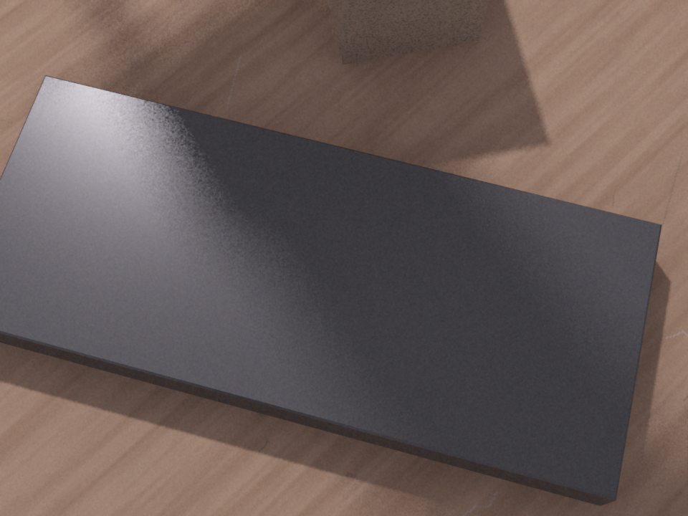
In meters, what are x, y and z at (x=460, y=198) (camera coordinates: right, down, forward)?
(0.045, -0.023, 0.358)

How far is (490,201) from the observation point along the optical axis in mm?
357

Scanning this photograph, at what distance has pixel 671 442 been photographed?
0.35 meters

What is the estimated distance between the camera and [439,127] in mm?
394

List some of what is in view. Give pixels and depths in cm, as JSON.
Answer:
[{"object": "box", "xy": [327, 287], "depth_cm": 34.6}]

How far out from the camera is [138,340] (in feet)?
1.11

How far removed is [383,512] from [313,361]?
6.2cm

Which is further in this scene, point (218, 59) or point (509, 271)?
point (218, 59)

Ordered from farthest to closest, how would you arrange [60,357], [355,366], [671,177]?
[671,177] > [60,357] > [355,366]

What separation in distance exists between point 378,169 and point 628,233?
99mm

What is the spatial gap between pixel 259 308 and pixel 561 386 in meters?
0.11

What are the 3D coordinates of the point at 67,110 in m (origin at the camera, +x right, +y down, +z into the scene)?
(-0.111, -0.059, 0.371)

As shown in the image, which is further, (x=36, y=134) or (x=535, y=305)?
(x=36, y=134)

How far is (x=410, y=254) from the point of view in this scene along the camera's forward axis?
1.148 ft

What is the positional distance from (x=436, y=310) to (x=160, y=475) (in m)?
0.12

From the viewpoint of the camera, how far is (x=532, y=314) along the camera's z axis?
0.34 metres

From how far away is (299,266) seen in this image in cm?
34.8

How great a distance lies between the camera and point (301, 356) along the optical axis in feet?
1.10
